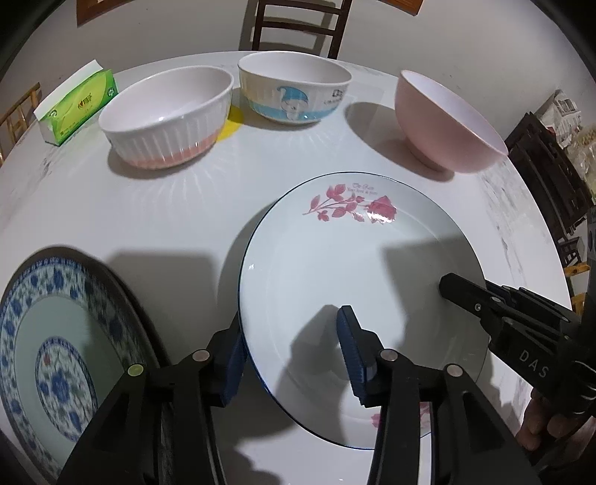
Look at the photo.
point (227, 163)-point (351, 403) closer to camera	point (351, 403)
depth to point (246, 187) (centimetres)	16.7
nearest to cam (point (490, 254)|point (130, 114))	point (130, 114)
